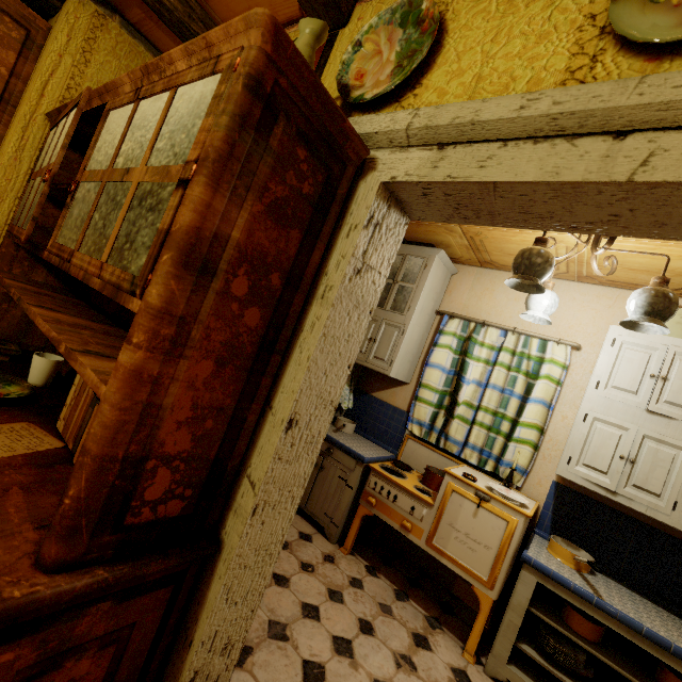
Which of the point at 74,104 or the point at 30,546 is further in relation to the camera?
the point at 74,104

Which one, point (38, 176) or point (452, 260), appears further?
point (452, 260)

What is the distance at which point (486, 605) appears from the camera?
2291 mm

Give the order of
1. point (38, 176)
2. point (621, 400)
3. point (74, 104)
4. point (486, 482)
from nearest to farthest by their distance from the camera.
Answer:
point (74, 104), point (38, 176), point (621, 400), point (486, 482)

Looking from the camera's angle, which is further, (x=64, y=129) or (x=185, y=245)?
(x=64, y=129)

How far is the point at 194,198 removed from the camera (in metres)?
0.73

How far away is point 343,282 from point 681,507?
252 centimetres

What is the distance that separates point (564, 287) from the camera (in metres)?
3.04

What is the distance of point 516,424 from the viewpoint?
2.91m

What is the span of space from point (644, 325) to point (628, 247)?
76 centimetres

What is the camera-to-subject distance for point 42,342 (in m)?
2.00

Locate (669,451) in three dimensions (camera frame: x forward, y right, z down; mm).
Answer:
(2086, 2011, 675)

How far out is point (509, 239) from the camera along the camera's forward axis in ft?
8.93

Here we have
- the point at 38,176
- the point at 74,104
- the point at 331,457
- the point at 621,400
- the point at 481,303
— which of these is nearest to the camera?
the point at 74,104

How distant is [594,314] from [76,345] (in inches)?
136

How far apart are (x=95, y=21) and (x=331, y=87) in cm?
161

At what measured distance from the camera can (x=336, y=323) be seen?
1038 millimetres

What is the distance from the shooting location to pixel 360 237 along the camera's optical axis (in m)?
1.01

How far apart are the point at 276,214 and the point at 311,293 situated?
0.26 m

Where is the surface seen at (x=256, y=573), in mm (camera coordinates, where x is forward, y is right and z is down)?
(1090, -271, 744)

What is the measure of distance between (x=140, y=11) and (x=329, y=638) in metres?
3.70

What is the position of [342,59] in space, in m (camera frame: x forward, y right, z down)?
(1.23, 0.01, -1.01)

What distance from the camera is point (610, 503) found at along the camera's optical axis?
2539 mm
